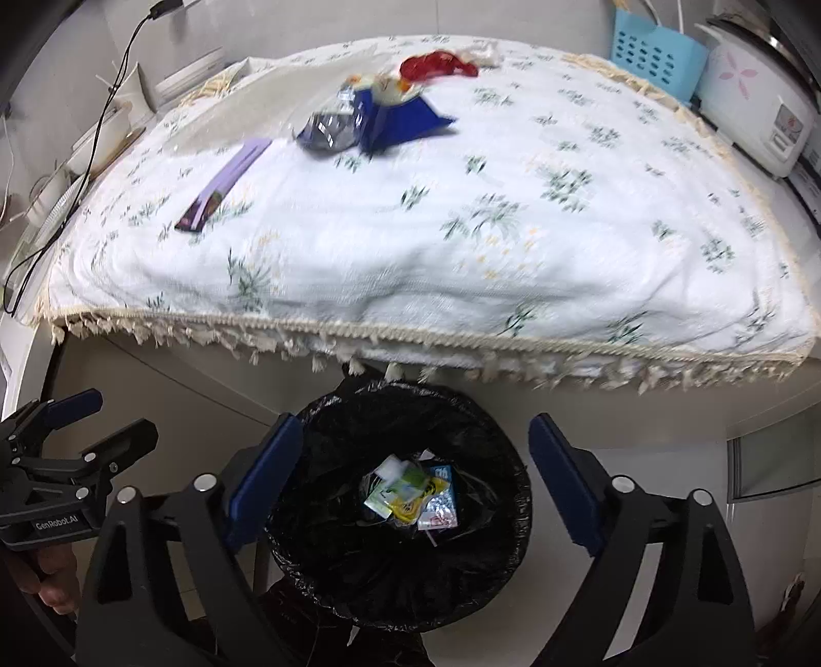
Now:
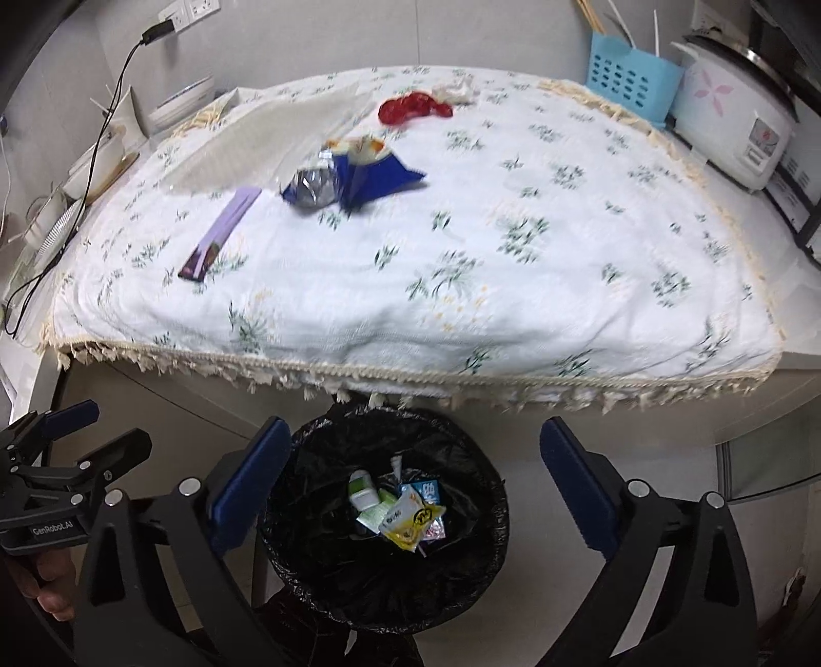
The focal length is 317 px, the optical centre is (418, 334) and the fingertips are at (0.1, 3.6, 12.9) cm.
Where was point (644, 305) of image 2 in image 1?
[696, 267]
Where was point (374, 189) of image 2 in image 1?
[399, 132]
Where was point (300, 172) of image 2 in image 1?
[316, 116]
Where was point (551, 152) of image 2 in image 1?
[583, 114]
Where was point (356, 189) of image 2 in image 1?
[379, 129]
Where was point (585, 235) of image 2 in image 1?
[630, 192]
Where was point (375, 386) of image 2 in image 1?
[395, 353]
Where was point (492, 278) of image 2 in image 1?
[540, 222]
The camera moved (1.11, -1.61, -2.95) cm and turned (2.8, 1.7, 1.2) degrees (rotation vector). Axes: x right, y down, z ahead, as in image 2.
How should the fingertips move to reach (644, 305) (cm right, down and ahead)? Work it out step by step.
Same point in image 1: (696, 267)
Lens distortion: too large to triangulate
Estimated depth ≈ 15.6 cm
Right of the camera ≈ 13.7 cm
Down from the camera ≈ -1.8 cm
From the fingertips = (right, down, depth) - fingertips = (13.7, -1.8, 15.6) - (0.1, 3.6, 12.9) = (13.6, -5.4, 2.7) cm
If I closed now, would that point be between the fingertips? no
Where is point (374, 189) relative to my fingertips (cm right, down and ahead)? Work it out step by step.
Same point in image 1: (399, 132)
Lens distortion: too large to triangulate
Estimated depth ≈ 20.1 cm
Right of the camera ≈ -3.1 cm
Down from the camera ≈ -10.0 cm
From the fingertips = (right, down, depth) - fingertips = (-3.1, -10.0, 20.1) - (0.1, 3.6, 12.9) = (-3.2, -13.6, 7.2) cm
If I closed now, would that point be between the fingertips? no
